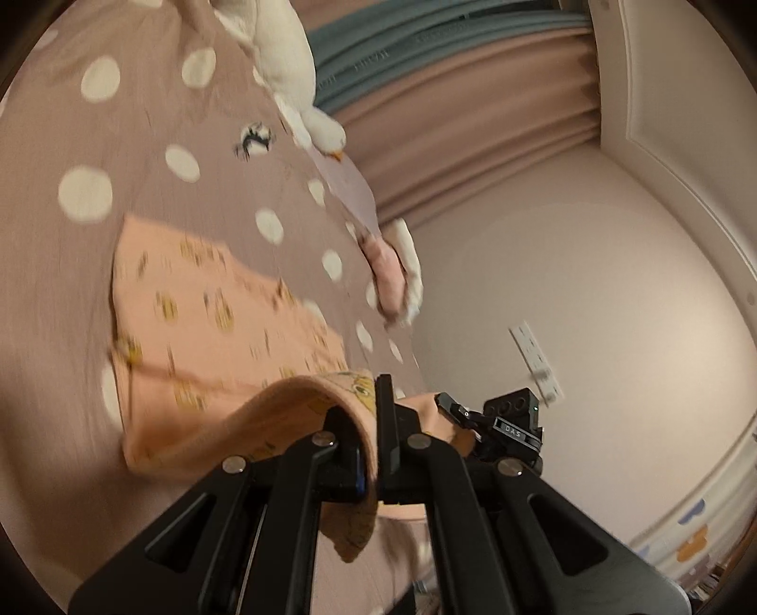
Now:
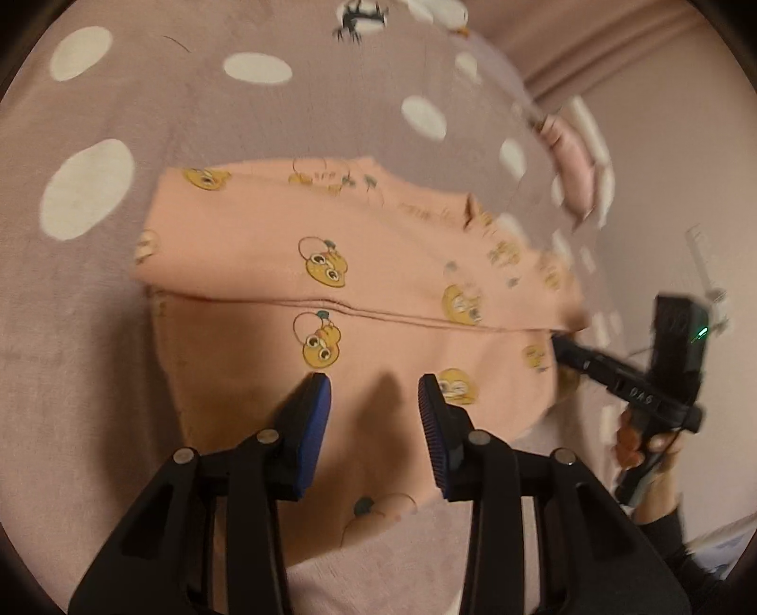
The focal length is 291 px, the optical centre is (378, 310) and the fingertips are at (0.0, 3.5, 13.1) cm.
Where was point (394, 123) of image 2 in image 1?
[247, 226]
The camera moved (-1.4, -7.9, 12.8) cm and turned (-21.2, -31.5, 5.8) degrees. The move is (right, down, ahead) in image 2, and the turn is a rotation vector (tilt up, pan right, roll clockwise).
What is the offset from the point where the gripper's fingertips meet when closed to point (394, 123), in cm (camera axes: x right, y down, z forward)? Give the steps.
Same point in image 1: (247, 226)
Lens distortion: too large to triangulate
Depth ≈ 24.7 cm
Right of the camera ≈ 1.5 cm
Down from the camera ≈ -18.7 cm
From the fingertips = (right, down, depth) − fingertips = (1.5, -18.7, 24.7) − (0.0, 3.5, 13.1) = (1.5, -22.2, 11.6) cm
Between the fingers? no
